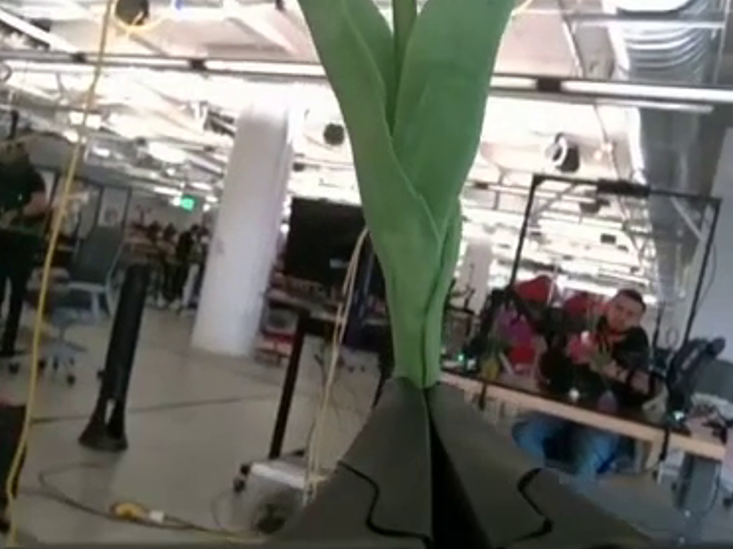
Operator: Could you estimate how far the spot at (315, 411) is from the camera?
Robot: Around 3.52 m.
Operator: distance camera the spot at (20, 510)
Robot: Around 2.49 m.
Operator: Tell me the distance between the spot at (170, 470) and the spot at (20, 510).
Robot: Around 0.83 m.
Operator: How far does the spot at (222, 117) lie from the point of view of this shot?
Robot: Around 5.24 m.
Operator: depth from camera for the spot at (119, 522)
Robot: Around 2.57 m.
